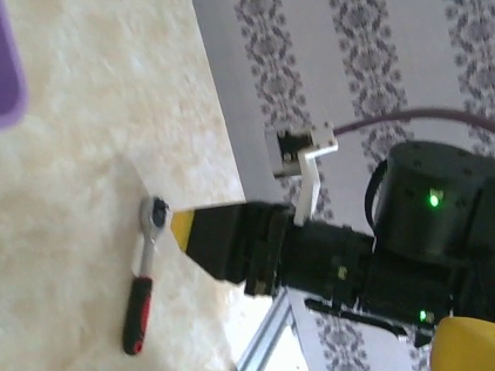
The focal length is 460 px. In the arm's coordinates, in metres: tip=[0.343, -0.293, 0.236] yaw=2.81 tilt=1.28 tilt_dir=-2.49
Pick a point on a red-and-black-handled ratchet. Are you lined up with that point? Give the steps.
Red-and-black-handled ratchet: at (153, 214)
Going straight down, the gripper lands: left of the picture
Offset right in the picture ≈ 0.257 m
Offset up in the picture ≈ 0.150 m
Picture right, in the arm's axes = (cos(yaw), sin(yaw)) = (cos(2.81), sin(2.81)) = (-0.946, 0.326)
Picture up, in the arm's axes = (-sin(yaw), cos(yaw)) = (-0.326, -0.946)
Move = offset right × picture right + offset up × picture up = 0.257 × (-0.946, 0.326) + 0.150 × (-0.326, -0.946) = (-0.292, -0.058) m
Target = tip + move = (0.343, -0.293) + (-0.292, -0.058) = (0.051, -0.351) m
Length of the move = √((-0.292)² + (-0.058)²) = 0.298 m
Lined up (within 0.02 m)? 0.298 ≥ 0.02, so no
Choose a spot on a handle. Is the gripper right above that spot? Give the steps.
Handle: at (137, 316)
Going straight down, the gripper lands: left of the picture
Offset right in the picture ≈ 0.246 m
Offset up in the picture ≈ 0.053 m
Picture right, in the arm's axes = (cos(yaw), sin(yaw)) = (cos(2.81), sin(2.81)) = (-0.946, 0.326)
Picture up, in the arm's axes = (-sin(yaw), cos(yaw)) = (-0.326, -0.946)
Move = offset right × picture right + offset up × picture up = 0.246 × (-0.946, 0.326) + 0.053 × (-0.326, -0.946) = (-0.250, 0.030) m
Target = tip + move = (0.343, -0.293) + (-0.250, 0.030) = (0.093, -0.263) m
Length of the move = √((-0.250)² + 0.030²) = 0.252 m
Lined up (within 0.02 m)? 0.252 ≥ 0.02, so no
